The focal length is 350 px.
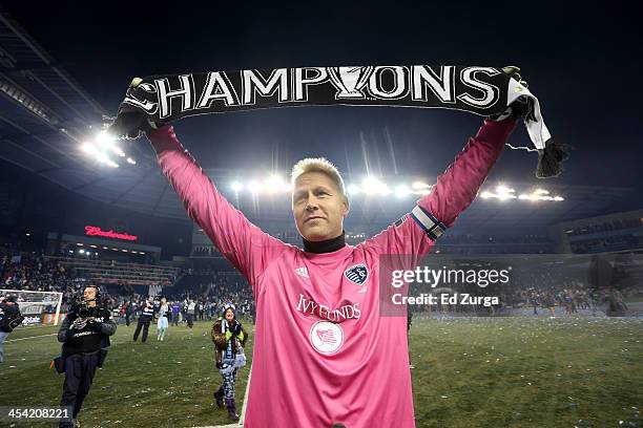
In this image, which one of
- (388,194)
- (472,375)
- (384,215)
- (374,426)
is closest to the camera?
(374,426)

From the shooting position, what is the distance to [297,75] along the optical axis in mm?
2271

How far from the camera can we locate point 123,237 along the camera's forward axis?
1745 inches

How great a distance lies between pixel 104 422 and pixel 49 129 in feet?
81.0

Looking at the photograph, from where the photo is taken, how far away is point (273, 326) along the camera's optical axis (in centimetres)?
163

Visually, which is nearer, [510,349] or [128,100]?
[128,100]

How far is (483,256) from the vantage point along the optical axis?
4347cm

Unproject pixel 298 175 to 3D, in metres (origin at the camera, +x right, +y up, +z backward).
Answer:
(-0.13, 0.22, -2.02)

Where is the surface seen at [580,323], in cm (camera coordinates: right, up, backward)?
(1529, -648, -2067)

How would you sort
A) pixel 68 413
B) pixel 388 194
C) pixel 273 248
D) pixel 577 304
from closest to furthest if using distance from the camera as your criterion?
pixel 273 248, pixel 68 413, pixel 577 304, pixel 388 194

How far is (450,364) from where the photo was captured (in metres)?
11.0

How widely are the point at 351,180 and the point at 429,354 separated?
21.5m

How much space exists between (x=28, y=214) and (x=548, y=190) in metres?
53.0

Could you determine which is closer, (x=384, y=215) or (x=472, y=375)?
(x=472, y=375)

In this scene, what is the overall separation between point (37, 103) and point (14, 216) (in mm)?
19497

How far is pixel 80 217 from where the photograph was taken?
1575 inches

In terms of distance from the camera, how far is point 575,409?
267 inches

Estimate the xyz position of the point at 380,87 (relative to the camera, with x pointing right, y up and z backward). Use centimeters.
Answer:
(38, 80, -222)

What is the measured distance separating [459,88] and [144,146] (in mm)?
29017

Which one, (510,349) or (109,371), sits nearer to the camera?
(109,371)

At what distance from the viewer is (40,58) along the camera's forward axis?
16.2 m

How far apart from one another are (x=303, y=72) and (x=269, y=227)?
46.9 metres

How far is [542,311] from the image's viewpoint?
28.5 metres
